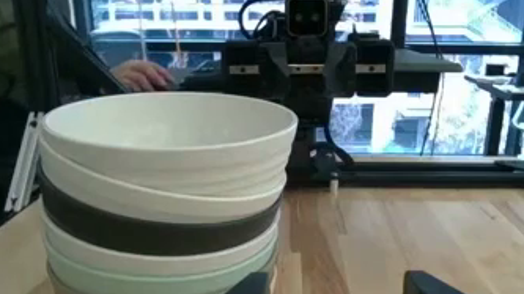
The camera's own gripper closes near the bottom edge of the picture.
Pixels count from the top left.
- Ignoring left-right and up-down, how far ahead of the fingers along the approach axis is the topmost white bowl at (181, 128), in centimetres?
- 25.8 cm
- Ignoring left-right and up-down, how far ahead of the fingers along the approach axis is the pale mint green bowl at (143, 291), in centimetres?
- 14.9 cm
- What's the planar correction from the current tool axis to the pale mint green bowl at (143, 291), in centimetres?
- 9.3 cm left; 8.6 cm down
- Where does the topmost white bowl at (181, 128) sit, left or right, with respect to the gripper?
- Left
